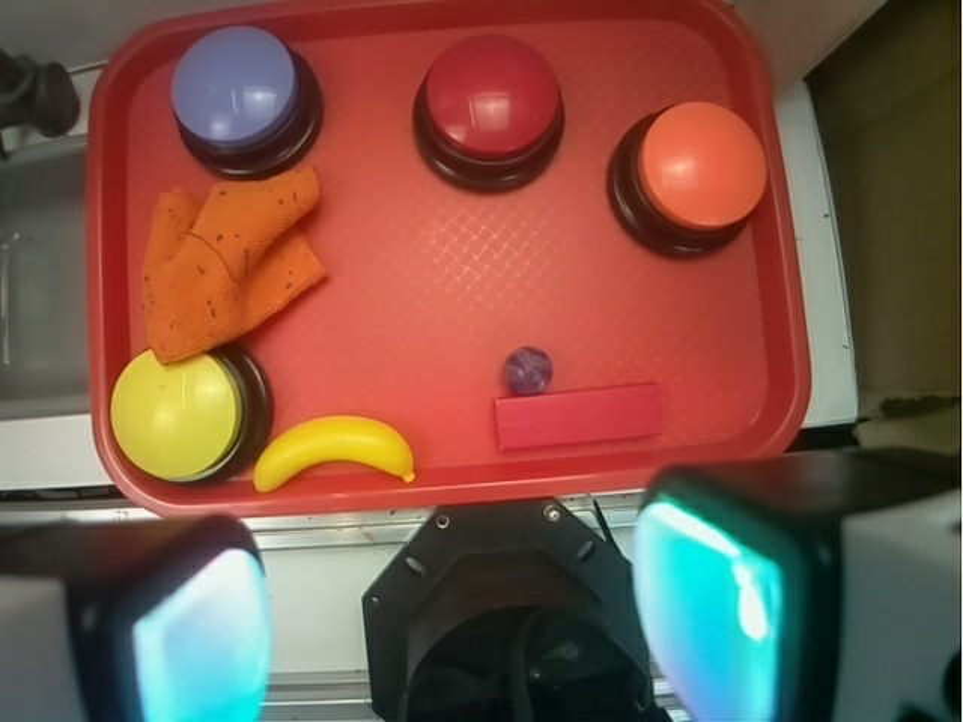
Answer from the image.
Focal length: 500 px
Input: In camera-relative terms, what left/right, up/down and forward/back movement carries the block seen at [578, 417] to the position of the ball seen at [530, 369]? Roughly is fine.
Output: left: 3 cm / up: 3 cm / back: 1 cm
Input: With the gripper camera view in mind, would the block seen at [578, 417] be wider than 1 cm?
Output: yes
